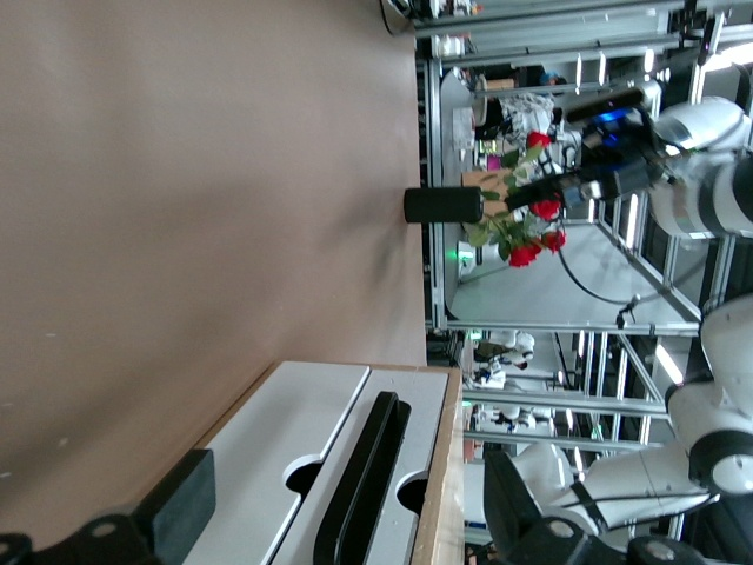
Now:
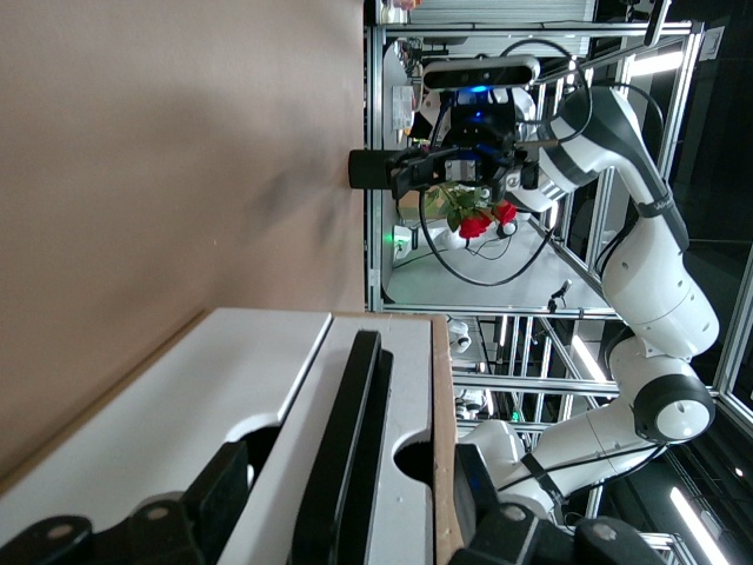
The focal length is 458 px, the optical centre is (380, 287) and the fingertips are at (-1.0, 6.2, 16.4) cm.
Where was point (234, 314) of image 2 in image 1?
[297, 367]
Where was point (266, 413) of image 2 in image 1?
[312, 453]
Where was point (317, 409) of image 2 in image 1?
[346, 450]
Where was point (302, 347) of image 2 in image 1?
[344, 399]
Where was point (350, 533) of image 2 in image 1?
[355, 544]
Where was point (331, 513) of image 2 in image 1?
[338, 530]
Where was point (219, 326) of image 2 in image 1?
[284, 378]
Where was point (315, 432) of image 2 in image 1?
[340, 470]
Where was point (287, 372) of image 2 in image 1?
[331, 420]
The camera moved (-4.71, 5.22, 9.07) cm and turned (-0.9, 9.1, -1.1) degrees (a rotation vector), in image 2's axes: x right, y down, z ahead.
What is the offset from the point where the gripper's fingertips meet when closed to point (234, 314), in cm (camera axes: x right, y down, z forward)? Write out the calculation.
Same point in image 1: (297, 367)
Lens distortion: small
Corrected for the turn = (297, 367) rotated by (0.9, -9.1, 1.1) degrees = (218, 360)
Parallax in y = 360 - 314 = 46 px
Pixels from centre = 360 - 287 = 73 px
Depth = (focal length * move down - pixels from centre * move ahead) / parallax = (458 * 5.22 - 73 * 9.07) / 46 = (2390.76 - 662.11) / 46 = 1728.65 / 46 = 37.6 cm
Right of the camera = (x - centre x) * depth / focal length = (234 - 380) * 37.6 / 458 = -12.0 cm
Down from the camera = (y - centre y) * depth / focal length = (314 - 287) * 37.6 / 458 = 2.2 cm
Offset = (right, down, depth) - fingertips = (-12.0, 2.2, 37.6) - (-1.0, 6.2, 16.4) = (-11.0, -4.0, 21.2) cm
If I closed now, would that point be between the fingertips? no
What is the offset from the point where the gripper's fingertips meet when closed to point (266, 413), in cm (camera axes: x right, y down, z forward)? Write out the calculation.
Same point in image 1: (312, 453)
Lens distortion: small
Corrected for the turn = (312, 453) rotated by (0.9, -9.1, 1.1) degrees = (233, 449)
Parallax in y = 449 - 413 = 36 px
Pixels from centre = 449 - 287 = 162 px
Depth = (focal length * move down - pixels from centre * move ahead) / parallax = (458 * 5.22 - 162 * 9.07) / 36 = (2390.76 - 1469.34) / 36 = 921.42 / 36 = 25.6 cm
Right of the camera = (x - centre x) * depth / focal length = (266 - 380) * 25.6 / 458 = -6.4 cm
Down from the camera = (y - centre y) * depth / focal length = (413 - 287) * 25.6 / 458 = 7.0 cm
Offset = (right, down, depth) - fingertips = (-6.4, 7.0, 25.6) - (-1.0, 6.2, 16.4) = (-5.4, 0.8, 9.2) cm
If I closed now, would that point be between the fingertips? no
